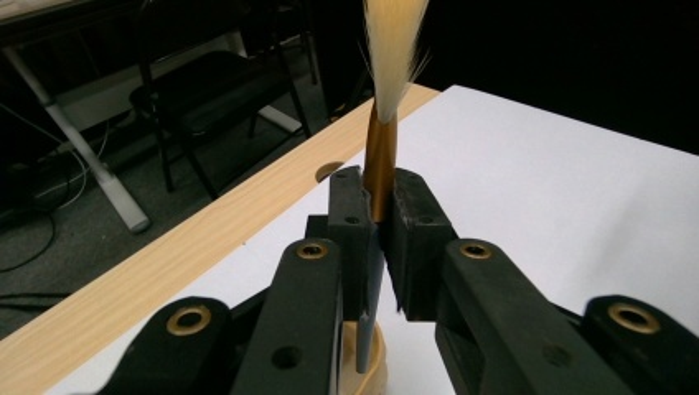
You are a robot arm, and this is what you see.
Give me the depth of the brush @ 379,155. Round it.
Answer: roughly 9 cm
what is distance of point 310,69 to the camera
Round it.
Answer: roughly 201 cm
How far into the scene is point 615,275, counting from the camera? Round it.
Answer: roughly 30 cm
Order point 656,224 and point 424,250 by distance to the camera: which is closest?
Answer: point 424,250
Estimate the distance between the camera and point 127,89. Round it.
Answer: roughly 133 cm
How far does the camera sit from point 549,186? Round it.
Answer: roughly 38 cm
Point 246,221 is how far from the camera? Round it.
Answer: roughly 41 cm
Please estimate how far point 246,221 lies from the brush @ 379,155. Round it.
Answer: roughly 35 cm
